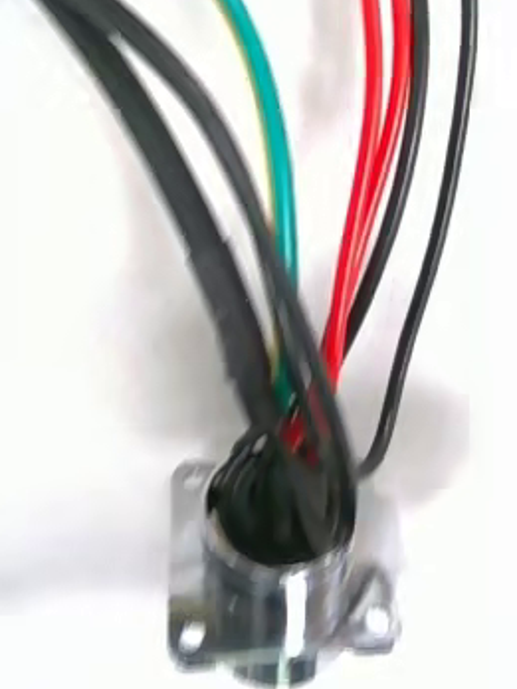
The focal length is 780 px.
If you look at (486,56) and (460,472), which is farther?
(460,472)

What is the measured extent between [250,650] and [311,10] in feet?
0.301

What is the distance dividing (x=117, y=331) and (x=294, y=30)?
5.7 centimetres

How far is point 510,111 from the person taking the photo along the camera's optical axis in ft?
0.371

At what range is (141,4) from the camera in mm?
112

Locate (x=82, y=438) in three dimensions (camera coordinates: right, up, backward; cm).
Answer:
(-3.0, -1.6, -13.9)

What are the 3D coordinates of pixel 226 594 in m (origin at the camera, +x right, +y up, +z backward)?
(-0.004, -0.034, -0.114)

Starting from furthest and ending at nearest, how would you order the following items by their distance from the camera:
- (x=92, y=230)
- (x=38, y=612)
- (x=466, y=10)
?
(x=38, y=612), (x=92, y=230), (x=466, y=10)

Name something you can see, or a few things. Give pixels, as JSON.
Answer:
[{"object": "wire harness", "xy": [381, 60]}]

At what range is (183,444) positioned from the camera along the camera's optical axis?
0.138 meters

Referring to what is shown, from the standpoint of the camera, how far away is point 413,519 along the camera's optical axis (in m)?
0.140

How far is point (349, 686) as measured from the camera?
154 millimetres

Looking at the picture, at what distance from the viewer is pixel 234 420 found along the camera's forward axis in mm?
136

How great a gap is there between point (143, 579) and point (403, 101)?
0.096 metres

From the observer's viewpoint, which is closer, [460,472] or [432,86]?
[432,86]

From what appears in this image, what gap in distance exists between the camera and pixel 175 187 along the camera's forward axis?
10.7 cm

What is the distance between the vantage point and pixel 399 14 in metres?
0.104

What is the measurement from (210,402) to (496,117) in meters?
0.066
